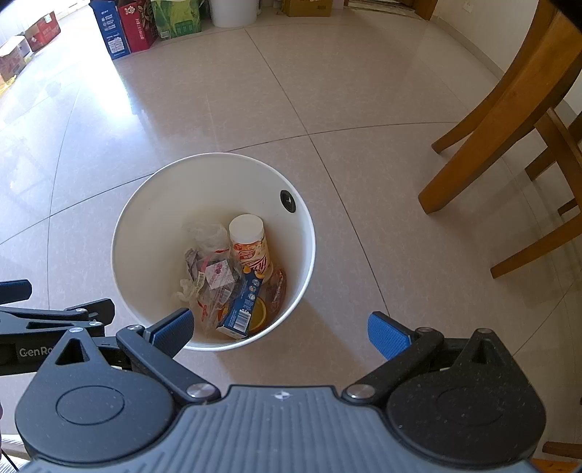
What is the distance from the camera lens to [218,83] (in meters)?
0.77

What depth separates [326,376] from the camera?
50.9cm

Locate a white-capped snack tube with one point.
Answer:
[251,243]

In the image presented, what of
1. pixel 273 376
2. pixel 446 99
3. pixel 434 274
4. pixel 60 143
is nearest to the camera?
pixel 273 376

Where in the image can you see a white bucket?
(232,11)

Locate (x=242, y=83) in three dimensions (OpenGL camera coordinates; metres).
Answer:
(-0.115, 0.566, -0.771)

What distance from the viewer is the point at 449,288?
0.58 metres

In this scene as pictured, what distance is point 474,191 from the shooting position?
685mm

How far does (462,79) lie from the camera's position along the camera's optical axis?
35.12 inches

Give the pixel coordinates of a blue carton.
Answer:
(241,305)

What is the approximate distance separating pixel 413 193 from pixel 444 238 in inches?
5.72

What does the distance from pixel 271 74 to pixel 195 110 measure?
300 mm

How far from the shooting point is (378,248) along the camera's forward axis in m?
0.60

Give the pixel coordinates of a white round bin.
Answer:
(152,233)

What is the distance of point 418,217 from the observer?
2.068 feet

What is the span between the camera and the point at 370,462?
0.121 feet

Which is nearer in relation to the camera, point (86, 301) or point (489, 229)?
point (86, 301)

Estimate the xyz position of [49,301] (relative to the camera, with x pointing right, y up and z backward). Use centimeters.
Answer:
(-59.8, -12.4, -52.0)

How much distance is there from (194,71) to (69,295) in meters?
0.85

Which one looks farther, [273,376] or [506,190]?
[506,190]

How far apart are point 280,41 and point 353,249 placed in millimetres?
942
